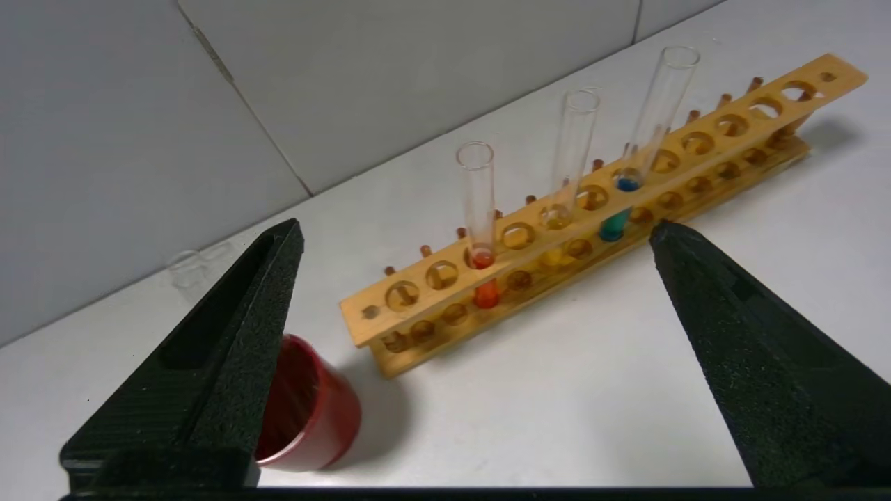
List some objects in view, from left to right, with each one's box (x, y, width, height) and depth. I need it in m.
red cup: [254, 335, 107, 136], 0.272 m
wooden test tube rack: [340, 54, 527, 324], 0.292 m
glass test tube: [456, 141, 43, 168], 0.216 m
glass test tube: [544, 87, 56, 142], 0.225 m
glass test tube: [599, 46, 101, 195], 0.225 m

